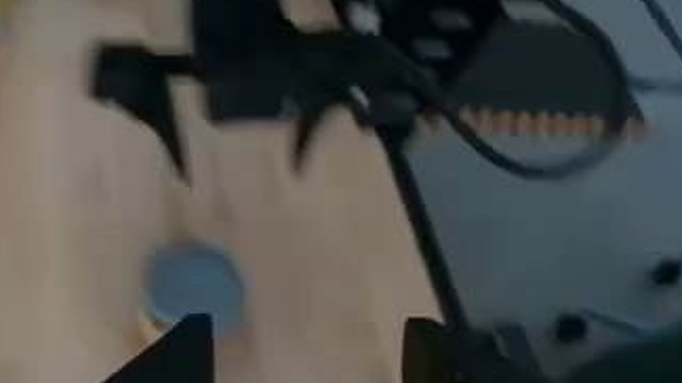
Now determine: point 613,291 or point 325,369, which is farther from the camera?
point 613,291
Measure the straight-line distance from point 171,270 to point 554,341.
about 147 centimetres
distance from point 17,329 to point 582,62?
about 232 centimetres
How much farther than point 154,228 is point 582,62 from the camera?
about 195 centimetres
